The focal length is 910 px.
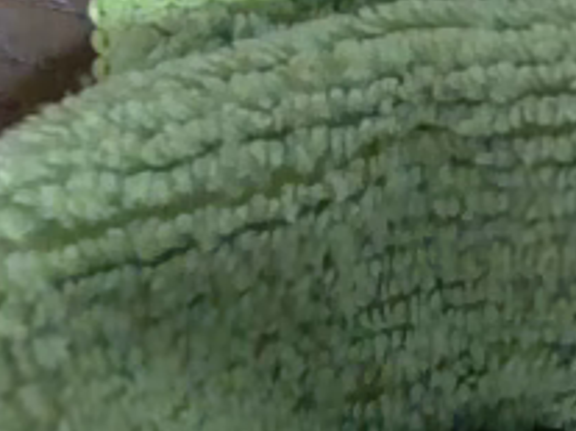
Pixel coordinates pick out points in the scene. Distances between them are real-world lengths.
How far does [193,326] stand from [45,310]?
0.038 feet

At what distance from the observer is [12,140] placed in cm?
7.9

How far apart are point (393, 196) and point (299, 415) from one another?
22 mm

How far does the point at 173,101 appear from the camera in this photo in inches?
3.11

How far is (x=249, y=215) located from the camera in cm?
8.0

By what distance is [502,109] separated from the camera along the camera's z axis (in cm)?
8.0

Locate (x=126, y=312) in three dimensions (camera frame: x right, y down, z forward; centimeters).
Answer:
(-1.2, 0.8, 7.9)

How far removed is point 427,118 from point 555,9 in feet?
0.056

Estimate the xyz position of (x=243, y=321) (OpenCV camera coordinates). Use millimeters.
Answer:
(-3, 9, 83)

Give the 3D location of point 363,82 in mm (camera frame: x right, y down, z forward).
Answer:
(7, -12, 80)

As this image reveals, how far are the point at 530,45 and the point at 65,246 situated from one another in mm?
43

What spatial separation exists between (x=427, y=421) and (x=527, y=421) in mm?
10

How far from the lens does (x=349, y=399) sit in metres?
0.087

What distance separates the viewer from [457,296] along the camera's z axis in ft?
0.279

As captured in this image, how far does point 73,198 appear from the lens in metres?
0.078

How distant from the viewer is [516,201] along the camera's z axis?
82 millimetres

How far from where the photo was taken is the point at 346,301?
0.084 meters
